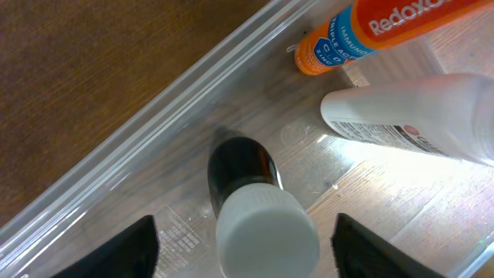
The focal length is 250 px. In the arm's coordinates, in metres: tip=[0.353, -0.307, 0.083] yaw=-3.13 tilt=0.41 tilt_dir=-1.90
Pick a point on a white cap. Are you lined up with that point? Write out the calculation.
White cap: at (258, 220)
Going straight down, the gripper lands at: (245, 228)
Error right in the image ≈ 0.001 m
Error up in the image ≈ 0.011 m
Image right, in the arm's axes = (cos(yaw), sin(yaw)) = (cos(-3.13), sin(-3.13)) = (-1.000, -0.012)
Image up, in the arm's axes = (-sin(yaw), cos(yaw)) = (0.012, -1.000)
Move = error right × image right + error up × image up = 0.001 × (-1.000, -0.012) + 0.011 × (0.012, -1.000) = (-0.001, -0.011) m
New position = tip + move = (0.353, -0.307) + (-0.001, -0.011) = (0.352, -0.318) m
Length of the move = √((-0.001)² + (-0.011)²) = 0.011 m
Lined up (within 0.02 m)? 0.011 < 0.02, so yes
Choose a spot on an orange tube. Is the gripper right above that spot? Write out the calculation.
Orange tube: at (363, 32)
Going straight down, the gripper lands at: (245, 228)
Error right in the image ≈ 0.054 m
Error up in the image ≈ 0.081 m
Image right, in the arm's axes = (cos(yaw), sin(yaw)) = (cos(-3.13), sin(-3.13)) = (-1.000, -0.012)
Image up, in the arm's axes = (-sin(yaw), cos(yaw)) = (0.012, -1.000)
Move = error right × image right + error up × image up = 0.054 × (-1.000, -0.012) + 0.081 × (0.012, -1.000) = (-0.053, -0.082) m
New position = tip + move = (0.353, -0.307) + (-0.053, -0.082) = (0.300, -0.389) m
Length of the move = √((-0.053)² + (-0.082)²) = 0.098 m
Lined up (within 0.02 m)? 0.098 ≥ 0.02, so no
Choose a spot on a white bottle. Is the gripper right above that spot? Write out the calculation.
White bottle: at (417, 116)
Going straight down, the gripper lands at: (245, 228)
Error right in the image ≈ 0.074 m
Error up in the image ≈ 0.044 m
Image right, in the arm's axes = (cos(yaw), sin(yaw)) = (cos(-3.13), sin(-3.13)) = (-1.000, -0.012)
Image up, in the arm's axes = (-sin(yaw), cos(yaw)) = (0.012, -1.000)
Move = error right × image right + error up × image up = 0.074 × (-1.000, -0.012) + 0.044 × (0.012, -1.000) = (-0.073, -0.045) m
New position = tip + move = (0.353, -0.307) + (-0.073, -0.045) = (0.280, -0.352) m
Length of the move = √((-0.073)² + (-0.045)²) = 0.086 m
Lined up (within 0.02 m)? 0.086 ≥ 0.02, so no
